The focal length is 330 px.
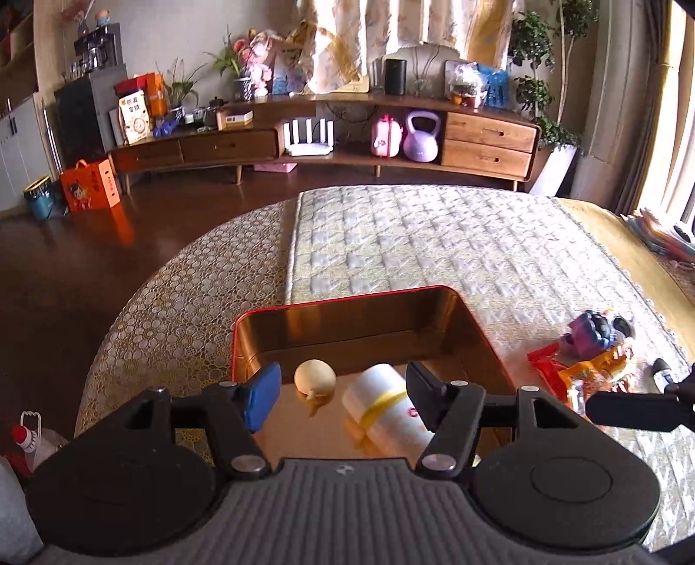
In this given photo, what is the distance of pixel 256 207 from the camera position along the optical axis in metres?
1.532

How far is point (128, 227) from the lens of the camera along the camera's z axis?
1.461 metres

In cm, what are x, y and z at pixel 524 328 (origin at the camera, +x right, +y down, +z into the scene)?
(19.5, 4.2, 31.1)

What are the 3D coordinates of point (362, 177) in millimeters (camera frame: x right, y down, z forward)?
(101, -630, 1749)

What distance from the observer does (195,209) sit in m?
1.540

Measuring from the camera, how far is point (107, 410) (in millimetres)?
235

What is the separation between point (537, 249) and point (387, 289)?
0.260 meters

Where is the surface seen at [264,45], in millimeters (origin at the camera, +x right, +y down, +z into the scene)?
(-434, -1337, 1376)

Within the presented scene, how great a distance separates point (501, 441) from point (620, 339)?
216 mm

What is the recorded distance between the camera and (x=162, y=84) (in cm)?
153.2

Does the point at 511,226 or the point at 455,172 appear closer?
the point at 511,226

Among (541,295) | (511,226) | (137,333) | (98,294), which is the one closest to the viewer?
(137,333)

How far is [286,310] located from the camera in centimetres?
25.0

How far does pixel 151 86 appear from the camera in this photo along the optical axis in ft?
4.919

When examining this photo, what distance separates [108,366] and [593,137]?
2167 mm

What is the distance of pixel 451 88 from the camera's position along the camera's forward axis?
1439mm

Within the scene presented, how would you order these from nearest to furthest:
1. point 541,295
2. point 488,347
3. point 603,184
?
point 488,347, point 541,295, point 603,184

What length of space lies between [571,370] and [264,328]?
277 millimetres

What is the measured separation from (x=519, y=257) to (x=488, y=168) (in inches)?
53.24

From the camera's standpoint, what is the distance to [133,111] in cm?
146.6

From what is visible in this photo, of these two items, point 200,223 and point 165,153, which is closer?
point 200,223

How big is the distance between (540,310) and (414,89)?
5.667ft

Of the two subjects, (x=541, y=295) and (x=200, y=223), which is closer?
(x=541, y=295)
